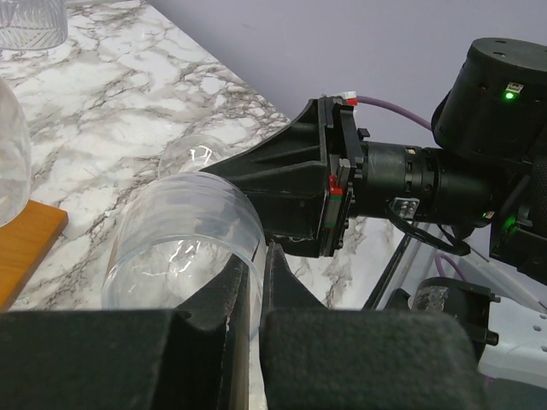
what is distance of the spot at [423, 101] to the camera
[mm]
529 millimeters
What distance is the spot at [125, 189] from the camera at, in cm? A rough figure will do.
42 centimeters
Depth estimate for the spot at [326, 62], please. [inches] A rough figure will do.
23 inches
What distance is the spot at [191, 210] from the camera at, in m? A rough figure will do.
0.15 meters
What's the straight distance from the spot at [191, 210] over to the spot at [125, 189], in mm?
317 millimeters
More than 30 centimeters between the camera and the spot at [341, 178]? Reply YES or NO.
NO
